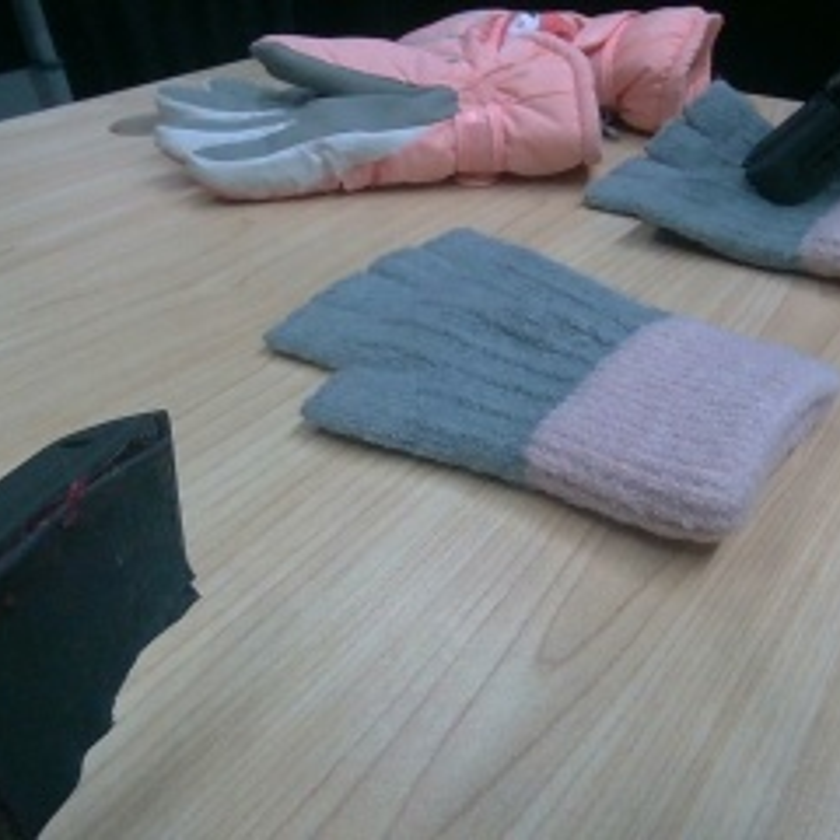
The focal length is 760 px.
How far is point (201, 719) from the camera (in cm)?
14.2
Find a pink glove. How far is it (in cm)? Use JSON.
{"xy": [474, 110], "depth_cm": 33.8}
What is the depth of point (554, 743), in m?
0.137
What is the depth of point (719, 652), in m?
0.152
